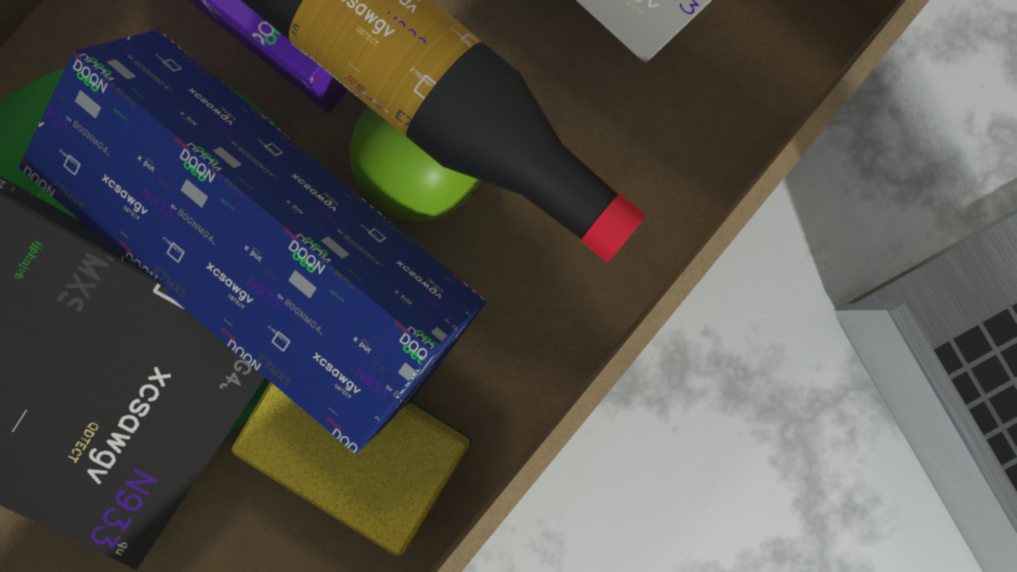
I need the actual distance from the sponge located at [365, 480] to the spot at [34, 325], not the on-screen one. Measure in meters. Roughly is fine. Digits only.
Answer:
0.18
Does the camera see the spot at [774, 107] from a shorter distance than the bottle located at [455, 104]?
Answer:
No.
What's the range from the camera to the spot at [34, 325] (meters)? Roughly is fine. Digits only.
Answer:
0.64
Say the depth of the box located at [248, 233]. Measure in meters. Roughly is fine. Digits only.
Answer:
0.62
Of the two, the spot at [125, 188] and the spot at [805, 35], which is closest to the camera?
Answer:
spot at [125, 188]
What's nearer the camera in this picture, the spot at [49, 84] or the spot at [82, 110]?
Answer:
spot at [82, 110]
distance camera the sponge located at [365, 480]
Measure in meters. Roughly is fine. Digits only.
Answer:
0.68
